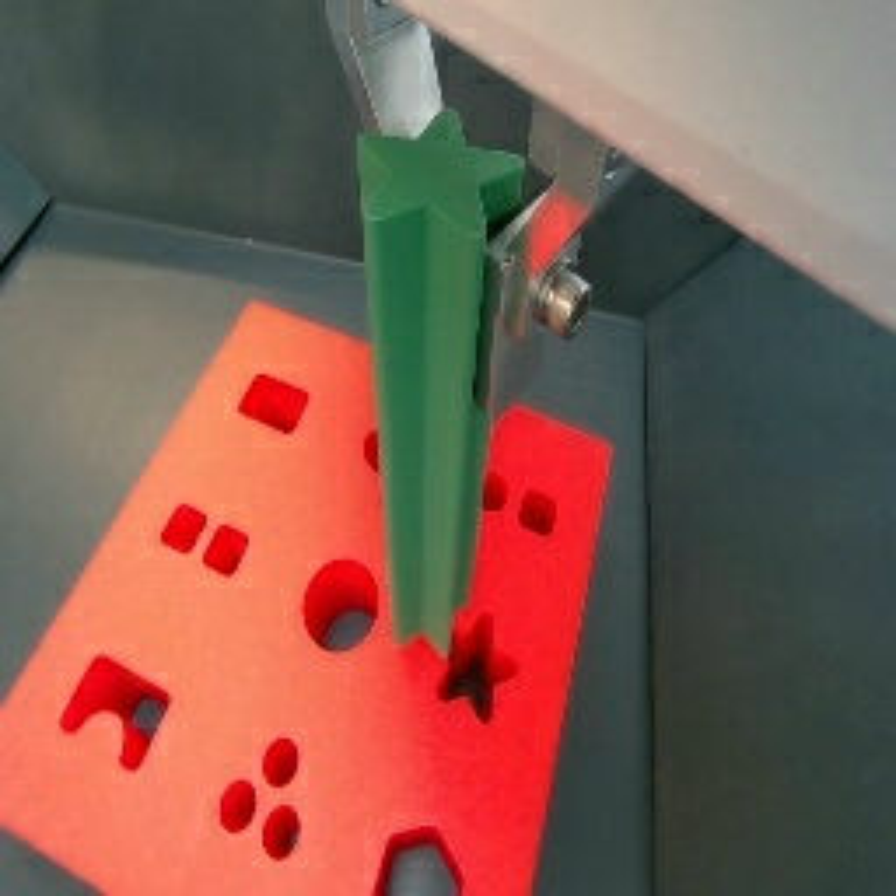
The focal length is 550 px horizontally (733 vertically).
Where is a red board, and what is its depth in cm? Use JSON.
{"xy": [190, 719], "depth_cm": 23.5}
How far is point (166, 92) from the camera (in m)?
0.391
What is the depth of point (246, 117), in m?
0.390
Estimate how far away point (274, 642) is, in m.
0.250
